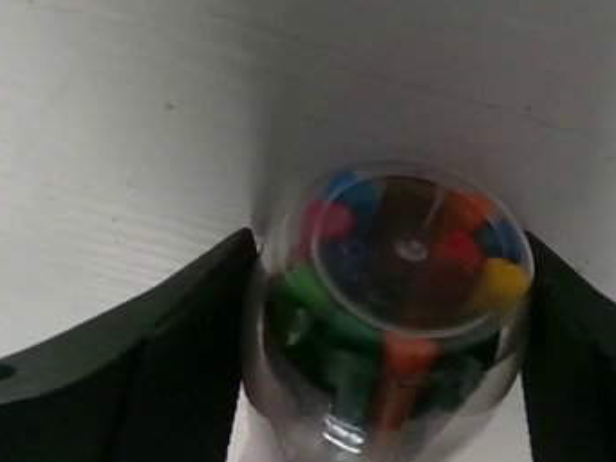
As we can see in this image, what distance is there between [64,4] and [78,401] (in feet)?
0.231

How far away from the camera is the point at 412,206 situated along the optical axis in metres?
0.111

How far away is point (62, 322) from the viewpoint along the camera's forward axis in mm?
190

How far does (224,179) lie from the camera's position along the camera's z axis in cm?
14.2

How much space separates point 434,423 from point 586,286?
0.104 ft

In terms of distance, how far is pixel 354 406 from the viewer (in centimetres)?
10.8

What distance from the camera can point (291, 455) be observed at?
0.124 m

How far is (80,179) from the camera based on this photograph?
148mm

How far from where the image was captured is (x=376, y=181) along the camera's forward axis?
114 mm

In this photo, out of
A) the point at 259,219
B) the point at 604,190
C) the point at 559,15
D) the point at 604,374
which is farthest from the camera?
the point at 259,219

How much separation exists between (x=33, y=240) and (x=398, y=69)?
95 mm

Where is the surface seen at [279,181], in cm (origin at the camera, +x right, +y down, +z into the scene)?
(-0.5, -1.0, 14.0)

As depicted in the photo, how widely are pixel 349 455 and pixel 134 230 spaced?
7.1 centimetres

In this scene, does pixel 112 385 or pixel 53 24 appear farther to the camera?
pixel 53 24

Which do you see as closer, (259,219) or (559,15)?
(559,15)

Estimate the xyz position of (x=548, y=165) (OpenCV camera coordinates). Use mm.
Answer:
(44, -12, 126)

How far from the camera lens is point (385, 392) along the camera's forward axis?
0.106 m
